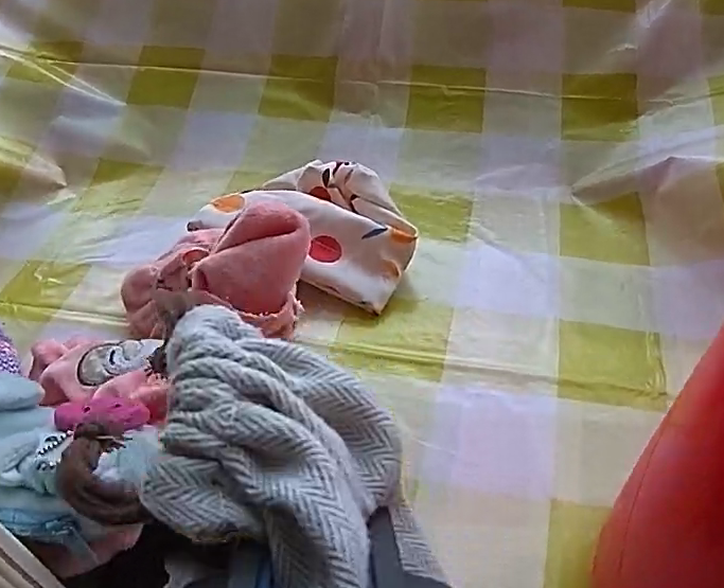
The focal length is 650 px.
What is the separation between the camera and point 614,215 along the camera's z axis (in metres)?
0.396

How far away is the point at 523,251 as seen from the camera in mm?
381

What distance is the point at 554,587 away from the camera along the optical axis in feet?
0.743

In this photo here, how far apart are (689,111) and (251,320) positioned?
333 millimetres

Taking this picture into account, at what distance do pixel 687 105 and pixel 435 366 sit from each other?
27.3 cm

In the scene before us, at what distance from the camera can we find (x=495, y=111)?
0.457 metres

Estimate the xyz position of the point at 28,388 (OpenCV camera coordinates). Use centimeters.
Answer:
(-14.3, 3.9, 25.2)

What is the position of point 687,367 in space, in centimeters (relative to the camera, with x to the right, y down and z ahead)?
(16.8, 3.4, 30.6)

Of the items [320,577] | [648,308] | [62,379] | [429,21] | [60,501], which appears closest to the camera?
[320,577]

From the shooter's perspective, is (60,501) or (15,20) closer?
(60,501)

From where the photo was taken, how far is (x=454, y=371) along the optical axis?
31.2 cm

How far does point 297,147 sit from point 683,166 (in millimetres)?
266

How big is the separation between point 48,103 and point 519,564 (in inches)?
18.87

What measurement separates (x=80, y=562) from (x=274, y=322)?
0.424ft

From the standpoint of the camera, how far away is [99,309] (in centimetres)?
36.0

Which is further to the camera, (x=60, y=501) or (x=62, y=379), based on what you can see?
(x=62, y=379)

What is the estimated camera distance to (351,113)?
1.571ft

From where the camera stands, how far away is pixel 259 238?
290mm

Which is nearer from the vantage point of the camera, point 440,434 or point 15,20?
point 440,434

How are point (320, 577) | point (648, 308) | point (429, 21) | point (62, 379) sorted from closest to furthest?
point (320, 577) → point (62, 379) → point (648, 308) → point (429, 21)

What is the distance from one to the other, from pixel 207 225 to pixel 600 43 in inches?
12.37

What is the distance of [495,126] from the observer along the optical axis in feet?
1.486

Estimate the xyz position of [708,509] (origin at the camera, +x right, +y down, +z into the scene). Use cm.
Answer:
(8.9, 5.2, 14.3)
